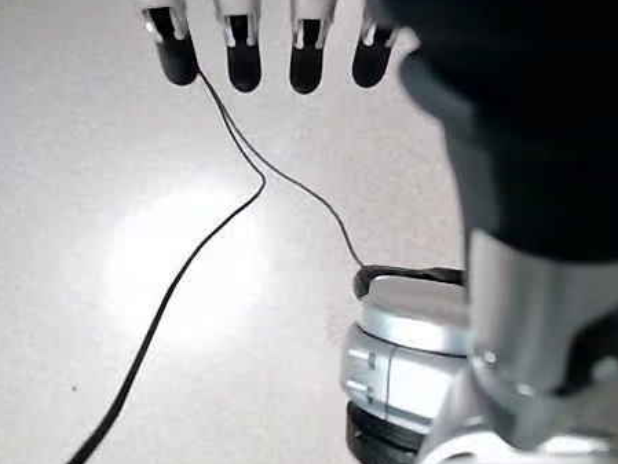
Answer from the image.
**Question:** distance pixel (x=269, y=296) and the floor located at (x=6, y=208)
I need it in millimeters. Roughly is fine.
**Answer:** Straight-line distance, pixel (x=269, y=296) to the floor located at (x=6, y=208): 433 millimetres.

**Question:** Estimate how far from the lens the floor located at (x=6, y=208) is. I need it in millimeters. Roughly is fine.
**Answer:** In camera coordinates, the floor located at (x=6, y=208) has a depth of 619 millimetres.

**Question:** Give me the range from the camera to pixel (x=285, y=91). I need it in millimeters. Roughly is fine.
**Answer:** Looking through the camera, pixel (x=285, y=91) is about 616 millimetres away.

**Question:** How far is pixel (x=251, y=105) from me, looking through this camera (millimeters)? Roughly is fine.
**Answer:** The camera's distance to pixel (x=251, y=105) comes out to 620 millimetres.

